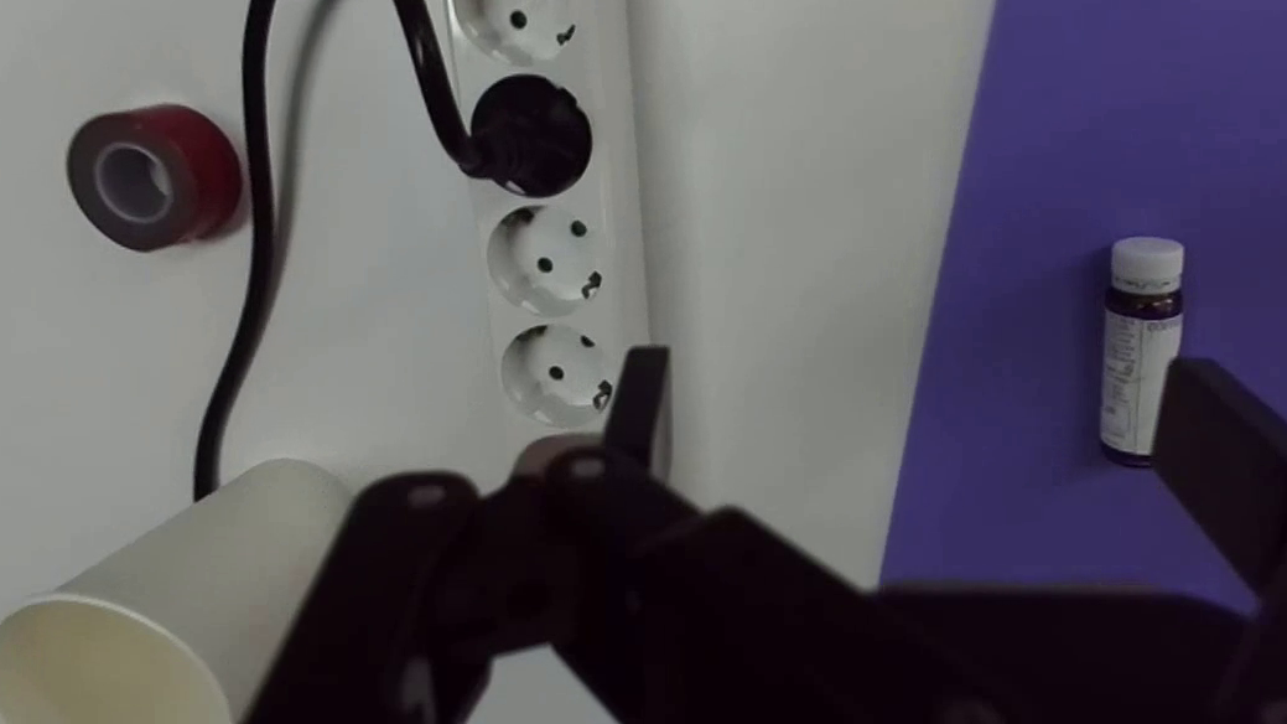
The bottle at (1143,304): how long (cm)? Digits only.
8.3
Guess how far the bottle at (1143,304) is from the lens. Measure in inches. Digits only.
11.8
